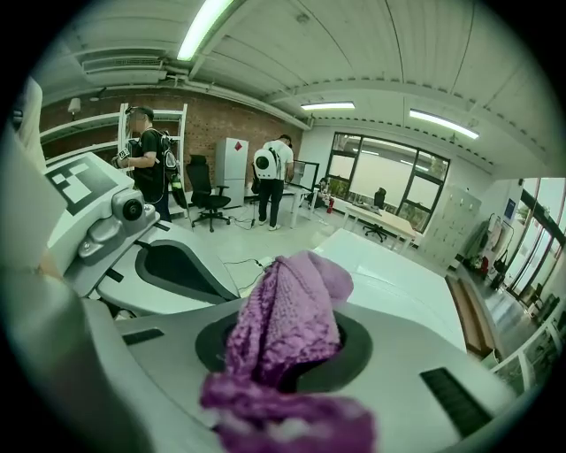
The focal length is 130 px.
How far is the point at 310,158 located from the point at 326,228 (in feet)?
9.765

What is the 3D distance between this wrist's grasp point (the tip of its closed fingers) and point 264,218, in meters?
2.468

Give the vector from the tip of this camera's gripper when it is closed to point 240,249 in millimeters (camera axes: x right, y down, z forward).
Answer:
(-640, 241, 1686)

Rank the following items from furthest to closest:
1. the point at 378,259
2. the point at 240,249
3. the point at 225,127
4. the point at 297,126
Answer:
1. the point at 297,126
2. the point at 225,127
3. the point at 240,249
4. the point at 378,259

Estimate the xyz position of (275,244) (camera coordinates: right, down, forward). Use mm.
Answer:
(-170, 258, 2043)

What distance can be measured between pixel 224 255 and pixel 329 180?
13.644 feet

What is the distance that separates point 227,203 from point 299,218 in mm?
1649

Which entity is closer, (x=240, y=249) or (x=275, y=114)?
(x=240, y=249)

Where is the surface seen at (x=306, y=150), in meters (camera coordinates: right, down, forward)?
(0.732, -2.837, 4.477)

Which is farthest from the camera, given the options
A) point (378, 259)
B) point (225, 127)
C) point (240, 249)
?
point (225, 127)

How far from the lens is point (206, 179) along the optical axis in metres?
2.045

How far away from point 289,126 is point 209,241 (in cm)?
426.4

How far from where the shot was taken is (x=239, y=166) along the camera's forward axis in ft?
8.696

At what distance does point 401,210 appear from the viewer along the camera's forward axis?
125.66 inches

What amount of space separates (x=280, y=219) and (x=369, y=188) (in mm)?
3001

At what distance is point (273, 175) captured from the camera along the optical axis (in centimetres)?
192.4

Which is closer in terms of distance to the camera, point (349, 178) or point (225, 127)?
point (225, 127)

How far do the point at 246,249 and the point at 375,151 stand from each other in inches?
171.36

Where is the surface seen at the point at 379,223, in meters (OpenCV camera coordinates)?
(1.284, -0.064, 1.620)

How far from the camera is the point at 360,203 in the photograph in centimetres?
211.6

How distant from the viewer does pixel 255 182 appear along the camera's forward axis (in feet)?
10.710

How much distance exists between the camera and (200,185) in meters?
1.905

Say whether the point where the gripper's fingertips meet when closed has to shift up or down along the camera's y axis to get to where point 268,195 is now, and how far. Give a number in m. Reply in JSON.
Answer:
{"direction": "up", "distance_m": 0.627}

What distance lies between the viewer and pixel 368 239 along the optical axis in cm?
281.1

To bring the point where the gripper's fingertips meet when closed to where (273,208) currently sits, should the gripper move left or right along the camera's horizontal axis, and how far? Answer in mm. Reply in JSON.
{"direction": "left", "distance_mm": 215}

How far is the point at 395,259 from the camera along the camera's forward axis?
0.254 m
